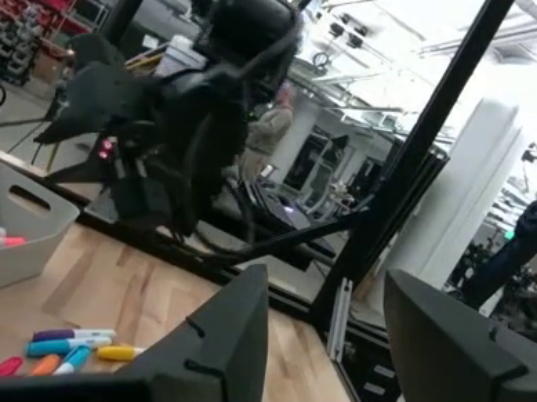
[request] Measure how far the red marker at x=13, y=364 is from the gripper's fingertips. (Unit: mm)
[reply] 381 mm
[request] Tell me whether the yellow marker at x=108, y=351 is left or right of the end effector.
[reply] left
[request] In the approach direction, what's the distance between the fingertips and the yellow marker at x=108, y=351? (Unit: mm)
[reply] 286 mm
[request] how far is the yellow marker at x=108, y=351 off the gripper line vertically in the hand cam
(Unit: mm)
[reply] 241 mm down
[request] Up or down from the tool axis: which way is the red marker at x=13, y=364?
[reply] down
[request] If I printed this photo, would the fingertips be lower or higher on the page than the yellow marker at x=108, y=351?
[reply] higher
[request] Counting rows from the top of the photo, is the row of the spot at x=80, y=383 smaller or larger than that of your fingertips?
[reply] larger
